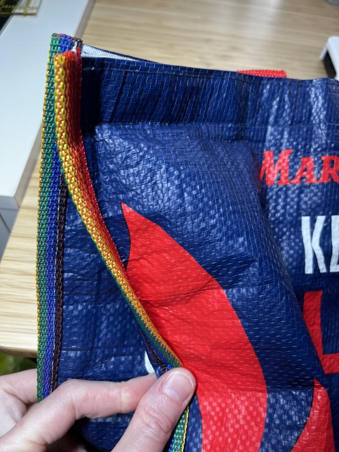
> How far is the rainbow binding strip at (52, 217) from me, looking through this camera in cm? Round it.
about 25 centimetres
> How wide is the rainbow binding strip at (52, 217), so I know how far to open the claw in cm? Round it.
about 3 centimetres
